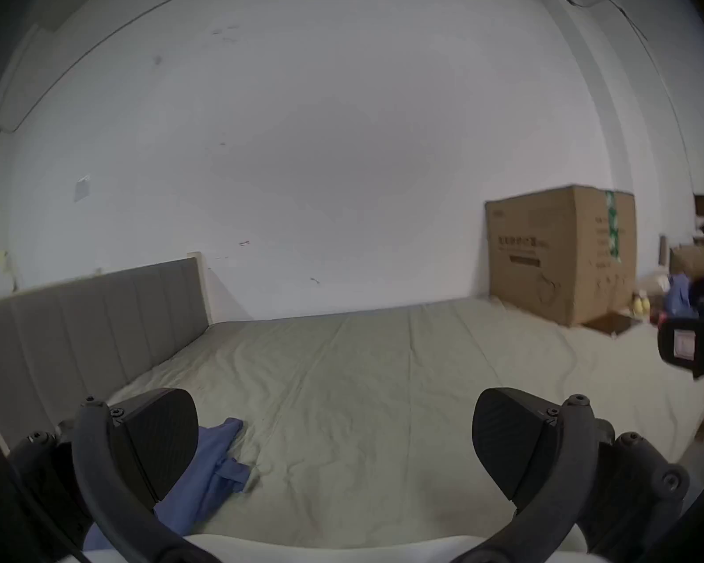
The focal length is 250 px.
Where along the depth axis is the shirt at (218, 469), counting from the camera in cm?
Roughly 30.2 cm.
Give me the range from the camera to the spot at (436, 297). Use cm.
Roughly 124.7 cm.
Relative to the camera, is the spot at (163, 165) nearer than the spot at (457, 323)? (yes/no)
No.
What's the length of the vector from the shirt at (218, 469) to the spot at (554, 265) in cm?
Roughly 114.4 cm.
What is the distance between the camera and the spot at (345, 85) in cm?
Roughly 101.8 cm.
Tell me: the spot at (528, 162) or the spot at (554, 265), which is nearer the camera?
The spot at (554, 265).
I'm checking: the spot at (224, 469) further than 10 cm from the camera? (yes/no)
Yes.
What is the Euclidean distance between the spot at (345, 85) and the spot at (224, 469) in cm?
Roughly 150.4 cm.
